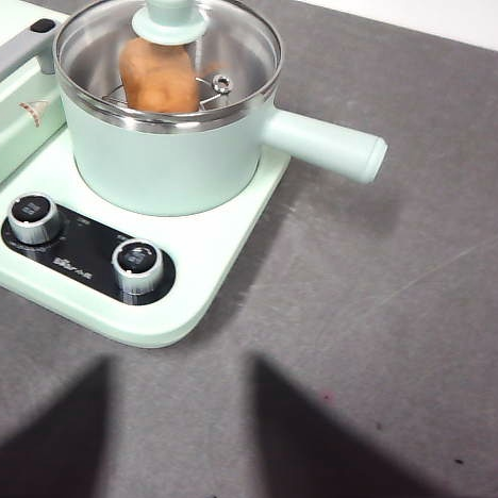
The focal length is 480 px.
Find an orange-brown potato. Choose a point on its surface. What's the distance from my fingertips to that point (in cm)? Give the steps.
Where the fingertips would meet: pixel (182, 368), depth ≈ 12.3 cm
Orange-brown potato: pixel (156, 73), depth ≈ 33.5 cm
Forward = object depth − fingertip depth = 33.5 − 12.3 = 21.2 cm
Right of the fingertips ≈ -1.6 cm
Down from the fingertips ≈ -15.5 cm
Total distance = √(forward² + right² + down²) = √(21.2² + (-1.6)² + (-15.5)²) = 26.3 cm
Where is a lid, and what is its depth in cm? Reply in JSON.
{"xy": [237, 55], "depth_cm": 37.3}
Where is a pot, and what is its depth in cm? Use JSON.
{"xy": [154, 164], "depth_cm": 32.5}
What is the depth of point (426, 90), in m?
0.571
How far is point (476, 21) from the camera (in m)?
0.618
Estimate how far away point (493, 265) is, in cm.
41.8
